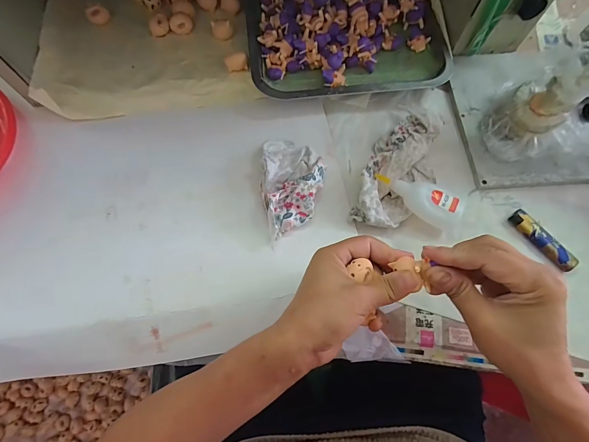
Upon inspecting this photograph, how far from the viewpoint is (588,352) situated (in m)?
0.331

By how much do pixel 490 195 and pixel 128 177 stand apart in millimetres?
435

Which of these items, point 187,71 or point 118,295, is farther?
point 187,71

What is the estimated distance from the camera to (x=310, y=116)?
0.422 metres

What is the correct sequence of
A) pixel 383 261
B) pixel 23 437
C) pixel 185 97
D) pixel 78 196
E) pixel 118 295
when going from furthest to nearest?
pixel 23 437, pixel 185 97, pixel 78 196, pixel 118 295, pixel 383 261

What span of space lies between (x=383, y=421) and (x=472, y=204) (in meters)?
0.360

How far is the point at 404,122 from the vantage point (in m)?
0.411

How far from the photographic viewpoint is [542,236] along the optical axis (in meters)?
0.359

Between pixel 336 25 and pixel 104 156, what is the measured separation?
0.336 meters

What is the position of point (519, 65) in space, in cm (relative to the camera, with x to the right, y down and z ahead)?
(31.5, -21.7, 45.1)

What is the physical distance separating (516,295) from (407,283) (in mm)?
73

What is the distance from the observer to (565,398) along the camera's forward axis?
0.224 meters

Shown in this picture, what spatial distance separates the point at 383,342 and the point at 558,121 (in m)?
0.316

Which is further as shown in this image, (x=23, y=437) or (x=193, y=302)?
(x=23, y=437)

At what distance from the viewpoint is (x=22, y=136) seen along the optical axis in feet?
1.295

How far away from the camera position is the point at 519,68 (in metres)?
0.447

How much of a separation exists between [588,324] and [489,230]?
0.132 meters

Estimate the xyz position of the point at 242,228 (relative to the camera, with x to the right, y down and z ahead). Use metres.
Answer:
(-0.060, 0.009, 0.372)

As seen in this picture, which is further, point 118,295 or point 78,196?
point 78,196

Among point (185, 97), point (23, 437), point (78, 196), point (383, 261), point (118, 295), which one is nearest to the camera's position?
point (383, 261)

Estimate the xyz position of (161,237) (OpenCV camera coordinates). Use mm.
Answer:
(-149, 18, 362)

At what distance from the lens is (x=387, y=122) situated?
0.424 metres

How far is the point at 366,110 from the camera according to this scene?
429 millimetres
